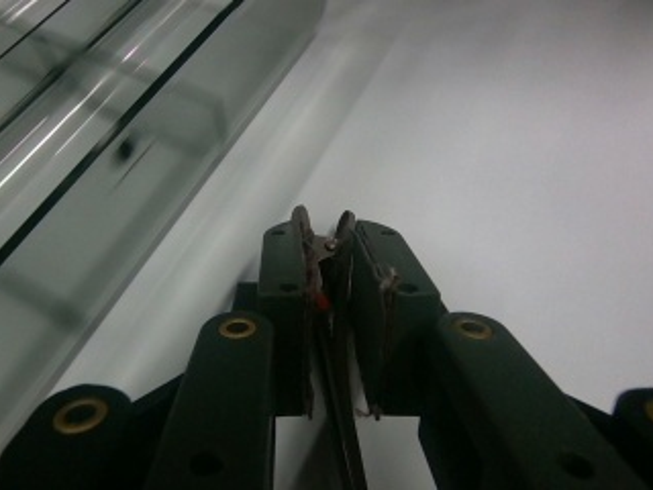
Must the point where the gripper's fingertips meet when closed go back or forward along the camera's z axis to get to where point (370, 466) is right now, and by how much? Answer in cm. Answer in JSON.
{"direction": "back", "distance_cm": 1.9}

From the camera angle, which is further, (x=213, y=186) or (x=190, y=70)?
(x=213, y=186)

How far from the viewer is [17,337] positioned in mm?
76

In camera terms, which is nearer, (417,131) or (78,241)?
(78,241)

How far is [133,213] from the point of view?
0.09m

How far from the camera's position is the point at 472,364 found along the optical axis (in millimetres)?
55

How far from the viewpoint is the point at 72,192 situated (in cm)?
7.1

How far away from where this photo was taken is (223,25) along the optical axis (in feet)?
0.30

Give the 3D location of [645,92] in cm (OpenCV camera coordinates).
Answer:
(10.4, -5.0, 15.4)

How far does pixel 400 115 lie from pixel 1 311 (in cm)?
11.9

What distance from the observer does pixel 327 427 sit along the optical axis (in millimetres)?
94

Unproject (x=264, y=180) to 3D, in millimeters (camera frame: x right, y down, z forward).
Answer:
(-18, -19, 128)

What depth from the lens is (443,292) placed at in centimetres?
11.6

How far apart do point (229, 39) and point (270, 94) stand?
0.05 metres

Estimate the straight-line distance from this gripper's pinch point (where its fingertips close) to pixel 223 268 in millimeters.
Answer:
28

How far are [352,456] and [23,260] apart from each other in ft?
0.24

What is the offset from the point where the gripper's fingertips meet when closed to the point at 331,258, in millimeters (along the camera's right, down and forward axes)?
(1, 1, -22)

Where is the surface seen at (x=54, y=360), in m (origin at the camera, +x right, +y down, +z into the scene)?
(-0.060, 0.025, 0.092)

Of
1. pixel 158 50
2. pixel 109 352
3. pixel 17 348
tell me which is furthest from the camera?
pixel 158 50

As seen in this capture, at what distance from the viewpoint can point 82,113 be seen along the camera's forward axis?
13.3 cm

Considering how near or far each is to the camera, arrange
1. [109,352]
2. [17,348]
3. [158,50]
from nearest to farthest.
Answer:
[17,348], [109,352], [158,50]

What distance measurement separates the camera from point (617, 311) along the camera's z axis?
117 millimetres

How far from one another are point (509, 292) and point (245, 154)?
0.271 feet

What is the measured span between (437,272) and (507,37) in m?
0.10

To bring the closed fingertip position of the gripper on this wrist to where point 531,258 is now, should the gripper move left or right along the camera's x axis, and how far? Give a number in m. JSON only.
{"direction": "right", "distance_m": 0.054}

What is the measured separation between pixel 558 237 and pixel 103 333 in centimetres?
12.2

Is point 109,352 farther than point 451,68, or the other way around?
point 451,68
